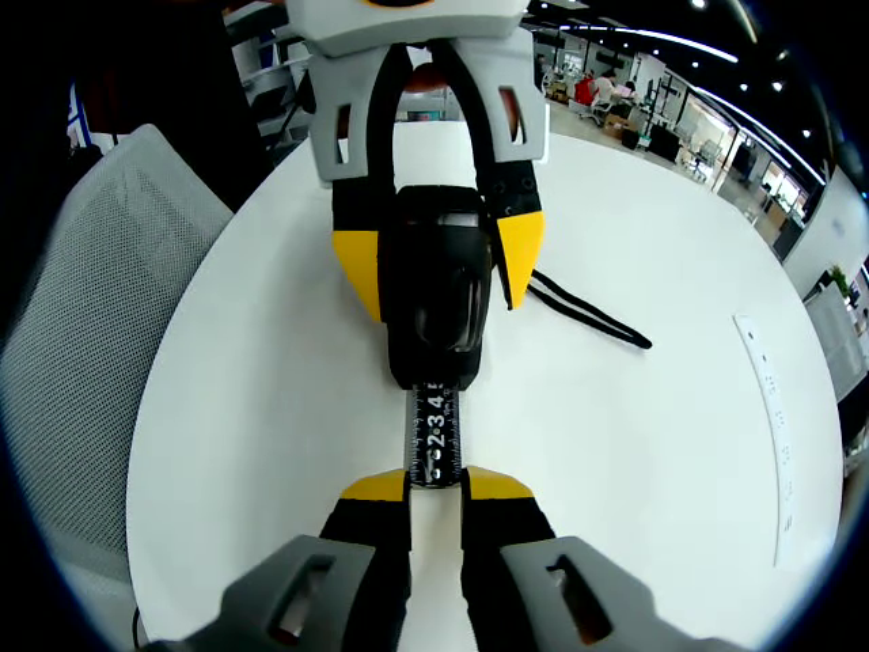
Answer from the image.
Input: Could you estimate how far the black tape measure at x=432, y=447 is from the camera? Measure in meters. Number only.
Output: 0.119
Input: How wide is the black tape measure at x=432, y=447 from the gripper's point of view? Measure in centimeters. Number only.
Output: 2.2
